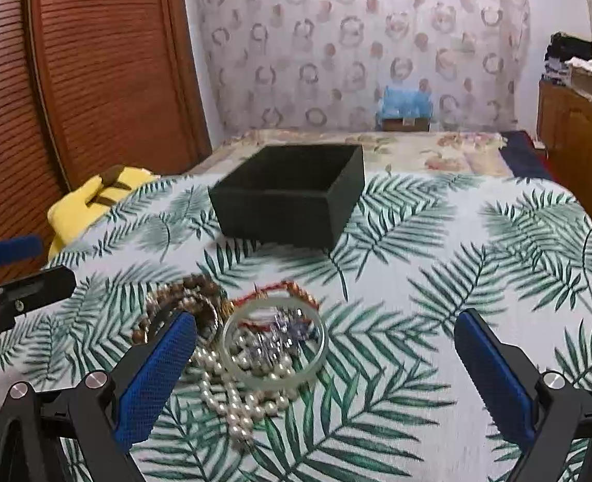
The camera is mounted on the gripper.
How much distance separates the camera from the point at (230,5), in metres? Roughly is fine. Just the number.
1.80
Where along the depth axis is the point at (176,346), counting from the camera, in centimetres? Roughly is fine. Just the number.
10
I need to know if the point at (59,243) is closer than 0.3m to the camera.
no
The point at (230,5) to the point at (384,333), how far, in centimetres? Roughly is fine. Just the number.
242
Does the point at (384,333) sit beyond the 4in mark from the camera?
yes
